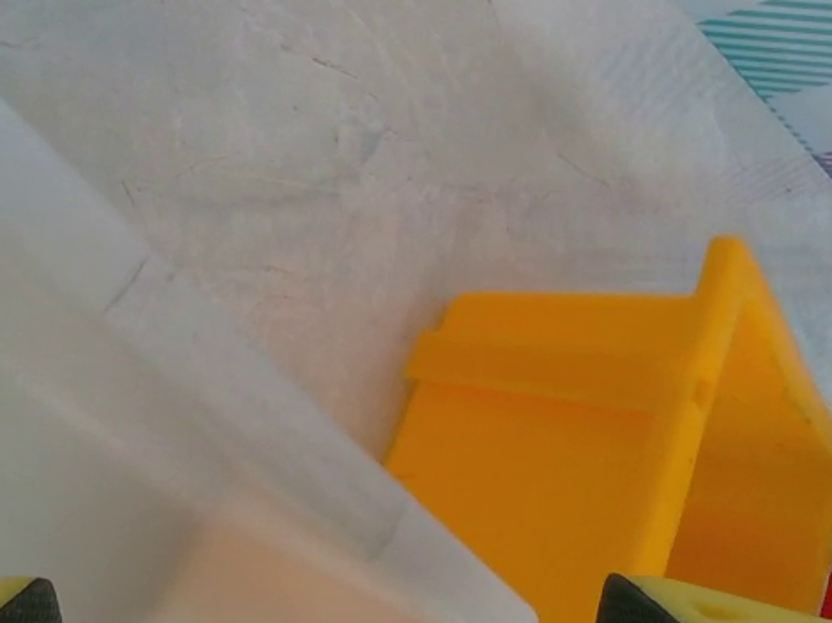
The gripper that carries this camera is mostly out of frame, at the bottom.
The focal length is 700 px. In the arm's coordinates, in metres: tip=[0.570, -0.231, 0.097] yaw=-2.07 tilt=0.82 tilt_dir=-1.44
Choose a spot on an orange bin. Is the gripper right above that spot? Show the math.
Orange bin: pixel (590, 436)
Spot straight below the gripper: (124, 523)
Offset right in the image ≈ 0.073 m
Offset up in the image ≈ 0.016 m
Image right, in the arm's axes = (cos(yaw), sin(yaw)) = (cos(-2.07), sin(-2.07)) = (-0.479, -0.878)
Image up, in the arm's axes = (-sin(yaw), cos(yaw)) = (0.878, -0.479)
Move = offset right * image right + offset up * image up = 0.073 * (-0.479, -0.878) + 0.016 * (0.878, -0.479) = (-0.021, -0.072) m
Target = tip + move = (0.570, -0.231) + (-0.021, -0.072) = (0.549, -0.303) m
Length of the move = sqrt((-0.021)^2 + (-0.072)^2) = 0.075 m
Lined up (within 0.02 m)? 0.075 >= 0.02, so no
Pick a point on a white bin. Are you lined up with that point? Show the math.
White bin: pixel (195, 579)
Spot straight below the gripper: (124, 523)
Offset right in the image ≈ 0.015 m
Offset up in the image ≈ -0.015 m
Image right, in the arm's axes = (cos(yaw), sin(yaw)) = (cos(-2.07), sin(-2.07)) = (-0.479, -0.878)
Image up, in the arm's axes = (-sin(yaw), cos(yaw)) = (0.878, -0.479)
Move = offset right * image right + offset up * image up = 0.015 * (-0.479, -0.878) + (-0.015) * (0.878, -0.479) = (-0.020, -0.006) m
Target = tip + move = (0.570, -0.231) + (-0.020, -0.006) = (0.550, -0.237) m
Length of the move = sqrt((-0.020)^2 + (-0.006)^2) = 0.021 m
Lined up (within 0.02 m)? 0.021 >= 0.02, so no
